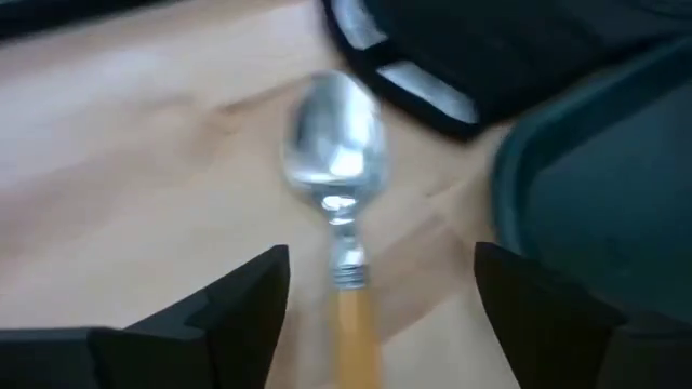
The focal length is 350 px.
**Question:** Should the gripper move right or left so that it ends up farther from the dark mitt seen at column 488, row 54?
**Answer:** Left

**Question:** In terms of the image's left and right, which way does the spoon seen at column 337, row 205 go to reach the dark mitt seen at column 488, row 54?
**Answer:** Right

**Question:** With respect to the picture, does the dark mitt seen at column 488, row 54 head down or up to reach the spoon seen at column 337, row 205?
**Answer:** Down

